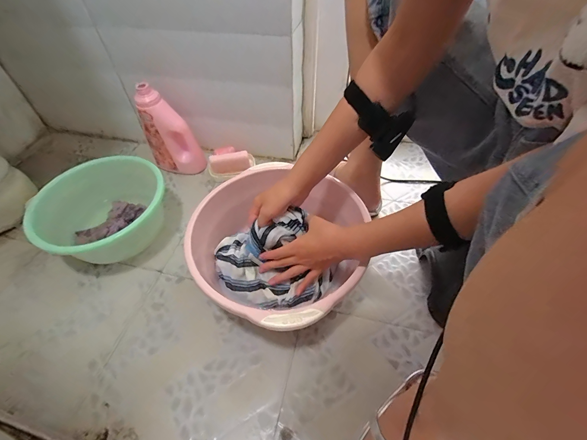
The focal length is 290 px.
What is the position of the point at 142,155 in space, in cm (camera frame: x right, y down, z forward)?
(-47.1, -20.0, 89.0)

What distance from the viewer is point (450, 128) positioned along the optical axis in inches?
16.37

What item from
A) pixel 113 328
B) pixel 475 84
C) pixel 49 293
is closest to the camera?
pixel 475 84

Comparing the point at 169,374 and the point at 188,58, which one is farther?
the point at 188,58

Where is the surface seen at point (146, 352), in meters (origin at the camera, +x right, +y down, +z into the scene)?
(-0.253, 0.229, 0.479)

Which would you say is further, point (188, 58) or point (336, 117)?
point (188, 58)

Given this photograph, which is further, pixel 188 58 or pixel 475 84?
pixel 188 58

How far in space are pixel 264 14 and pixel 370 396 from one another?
721mm

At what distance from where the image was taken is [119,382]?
0.446m

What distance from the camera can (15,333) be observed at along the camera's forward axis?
0.515 meters

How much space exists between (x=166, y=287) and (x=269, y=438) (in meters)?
0.327

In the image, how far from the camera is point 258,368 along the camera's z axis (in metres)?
0.449

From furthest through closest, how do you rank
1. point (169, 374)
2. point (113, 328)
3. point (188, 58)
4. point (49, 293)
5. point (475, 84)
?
1. point (188, 58)
2. point (49, 293)
3. point (113, 328)
4. point (169, 374)
5. point (475, 84)

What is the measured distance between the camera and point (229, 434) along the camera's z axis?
395mm

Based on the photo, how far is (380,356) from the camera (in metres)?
0.468

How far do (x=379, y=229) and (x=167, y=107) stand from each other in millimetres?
598

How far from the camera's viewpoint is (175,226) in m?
0.663

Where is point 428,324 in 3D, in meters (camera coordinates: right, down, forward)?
(0.235, 0.183, 0.498)

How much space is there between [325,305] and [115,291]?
1.434 ft

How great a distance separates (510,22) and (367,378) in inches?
17.94

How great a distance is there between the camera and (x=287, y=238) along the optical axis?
0.470 metres

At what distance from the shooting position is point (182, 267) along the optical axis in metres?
0.586

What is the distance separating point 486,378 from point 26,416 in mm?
627
